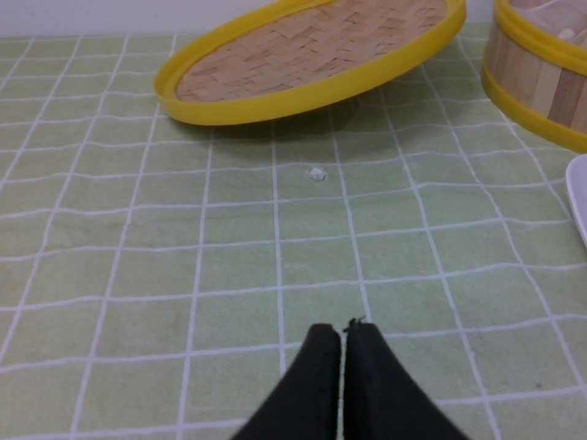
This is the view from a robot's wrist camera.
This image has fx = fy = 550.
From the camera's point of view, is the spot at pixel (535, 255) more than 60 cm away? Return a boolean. False
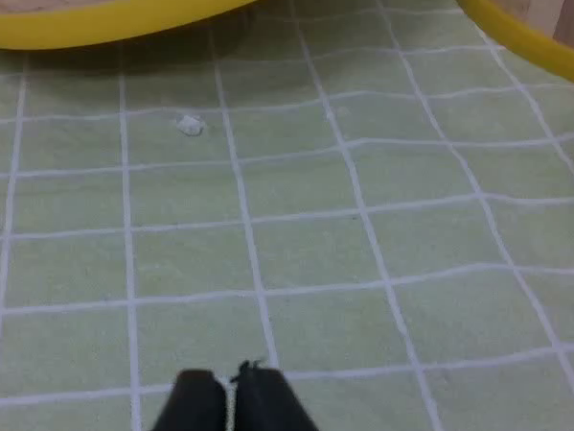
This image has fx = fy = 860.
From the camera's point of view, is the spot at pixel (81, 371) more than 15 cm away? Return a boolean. True
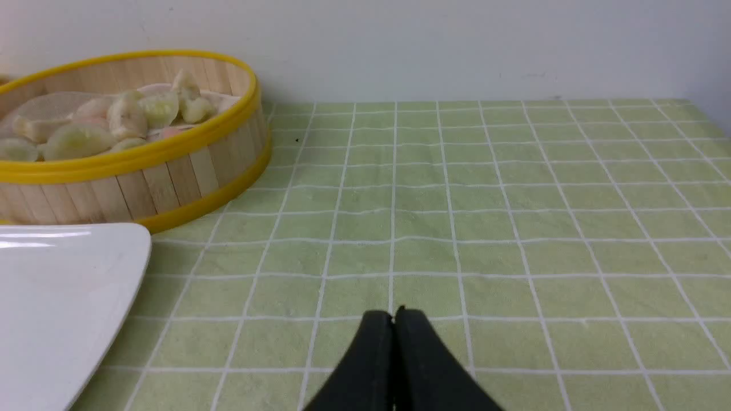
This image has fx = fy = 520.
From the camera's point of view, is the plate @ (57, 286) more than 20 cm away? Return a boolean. True
